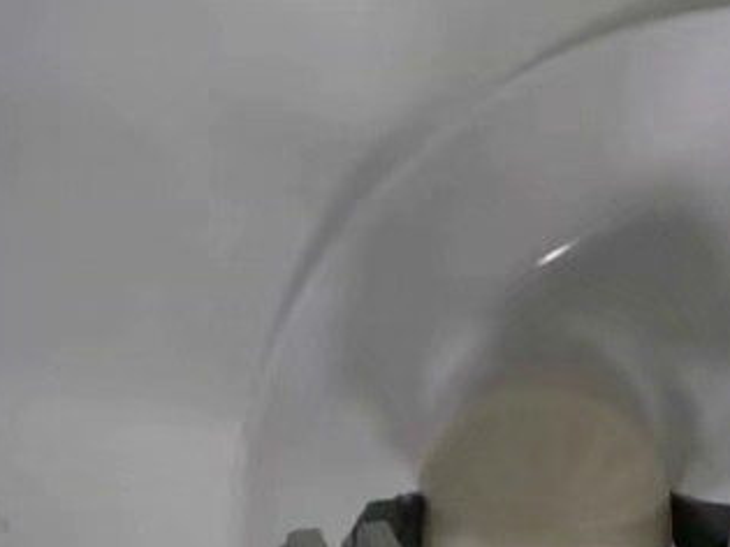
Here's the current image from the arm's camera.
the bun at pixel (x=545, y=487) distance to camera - 220 millimeters.
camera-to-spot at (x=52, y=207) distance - 286 millimeters.
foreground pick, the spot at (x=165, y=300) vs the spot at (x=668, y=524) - The spot at (x=668, y=524).
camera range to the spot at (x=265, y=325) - 262 millimeters.
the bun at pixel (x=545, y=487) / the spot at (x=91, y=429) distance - 154 millimeters.
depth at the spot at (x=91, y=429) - 275 millimeters.
